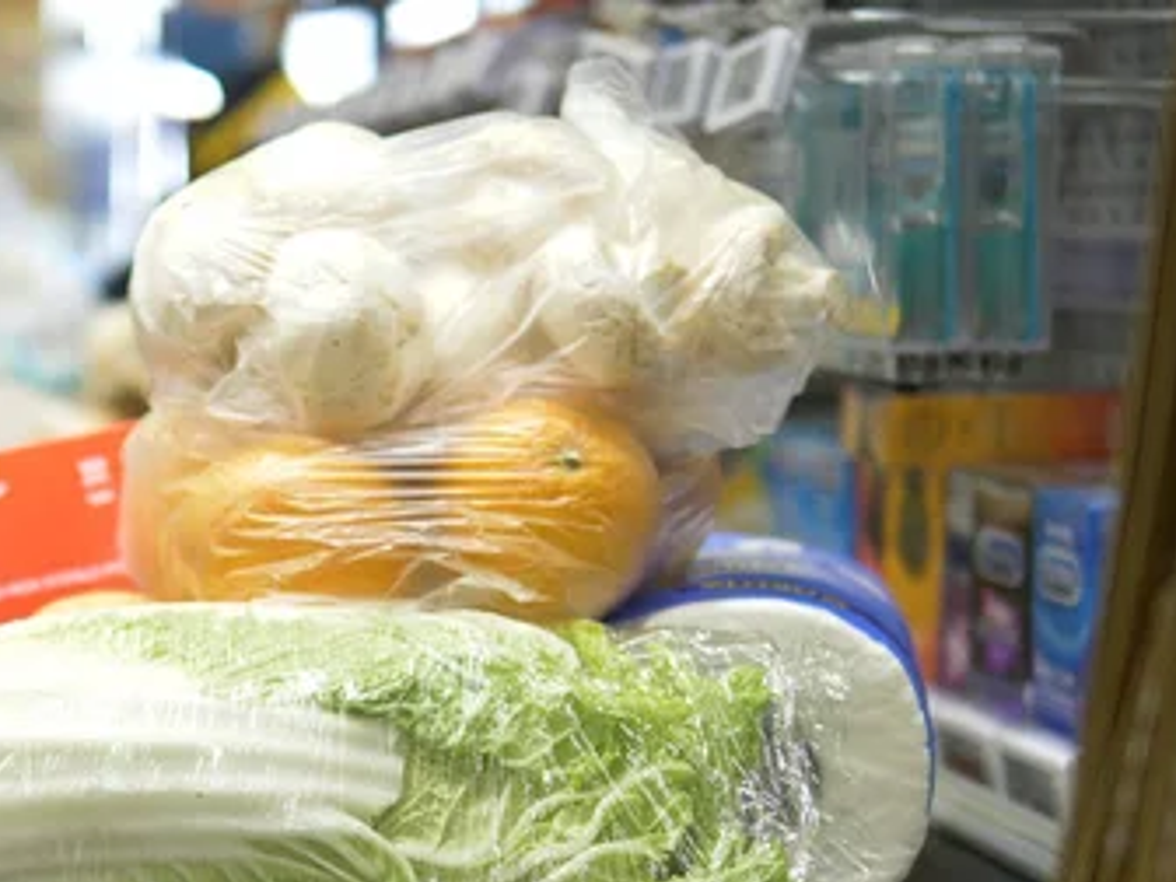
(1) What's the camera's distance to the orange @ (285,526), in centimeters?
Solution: ~106.2 cm
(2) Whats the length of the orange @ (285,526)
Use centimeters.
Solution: ~8.2 cm
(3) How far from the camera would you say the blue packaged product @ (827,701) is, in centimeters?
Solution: ~104.1 cm
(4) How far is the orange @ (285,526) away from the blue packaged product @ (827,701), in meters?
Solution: ~0.176 m
